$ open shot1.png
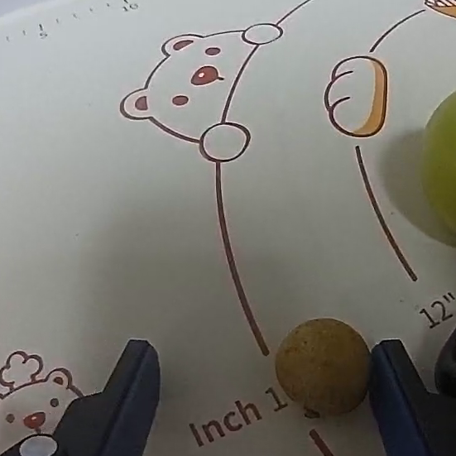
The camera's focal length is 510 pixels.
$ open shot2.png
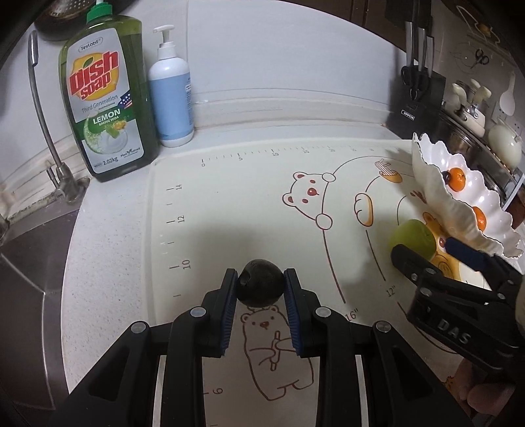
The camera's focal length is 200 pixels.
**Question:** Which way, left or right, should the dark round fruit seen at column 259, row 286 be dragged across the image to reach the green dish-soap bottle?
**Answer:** left

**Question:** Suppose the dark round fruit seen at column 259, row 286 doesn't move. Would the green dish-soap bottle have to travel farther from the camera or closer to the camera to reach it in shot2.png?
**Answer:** closer

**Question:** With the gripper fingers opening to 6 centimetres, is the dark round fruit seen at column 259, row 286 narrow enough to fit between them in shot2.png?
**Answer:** yes

